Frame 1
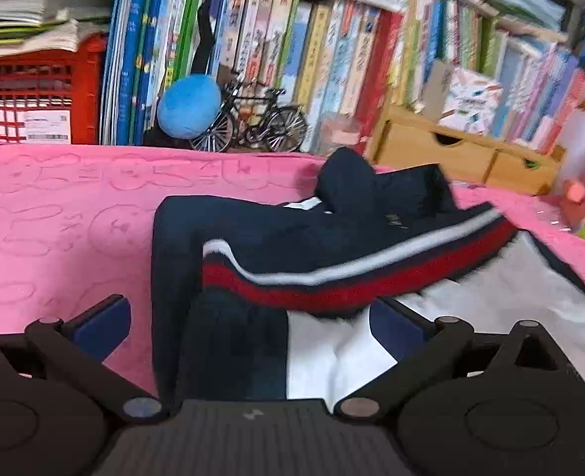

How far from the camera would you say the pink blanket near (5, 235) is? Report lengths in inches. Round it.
9

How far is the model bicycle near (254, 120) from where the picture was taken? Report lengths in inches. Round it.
18

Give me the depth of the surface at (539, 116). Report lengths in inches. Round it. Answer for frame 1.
24

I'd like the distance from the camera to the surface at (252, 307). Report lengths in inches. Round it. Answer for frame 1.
7

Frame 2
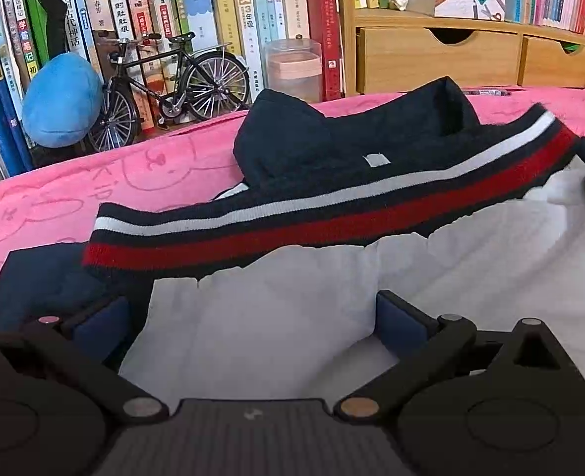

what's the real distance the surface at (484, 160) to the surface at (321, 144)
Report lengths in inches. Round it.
4

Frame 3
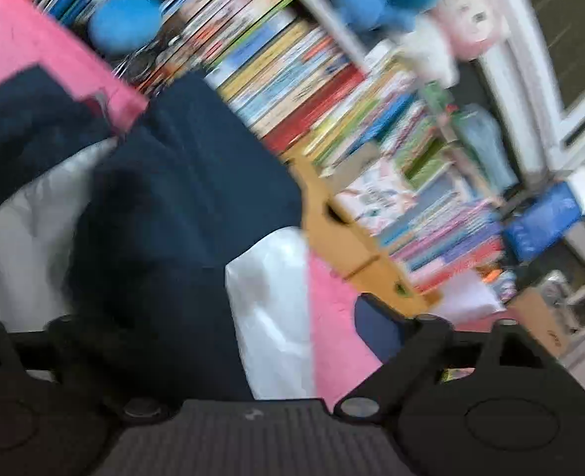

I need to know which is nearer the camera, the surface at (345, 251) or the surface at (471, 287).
surface at (345, 251)

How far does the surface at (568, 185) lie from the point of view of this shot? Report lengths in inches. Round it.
26

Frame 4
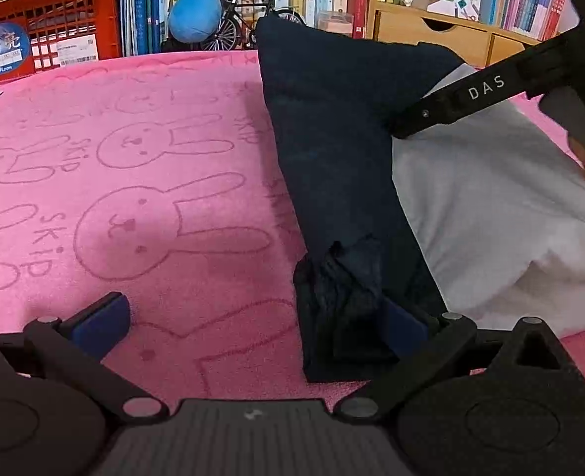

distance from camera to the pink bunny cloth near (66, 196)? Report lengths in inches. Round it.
8

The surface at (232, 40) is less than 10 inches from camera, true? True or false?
false

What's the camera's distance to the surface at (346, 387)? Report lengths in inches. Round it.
5

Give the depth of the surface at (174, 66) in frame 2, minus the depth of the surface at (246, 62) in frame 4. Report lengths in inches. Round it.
-5

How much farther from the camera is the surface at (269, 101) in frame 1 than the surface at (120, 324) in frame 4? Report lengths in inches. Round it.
13

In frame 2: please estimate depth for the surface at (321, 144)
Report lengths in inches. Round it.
8

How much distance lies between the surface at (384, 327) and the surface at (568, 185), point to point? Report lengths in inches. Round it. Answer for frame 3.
32

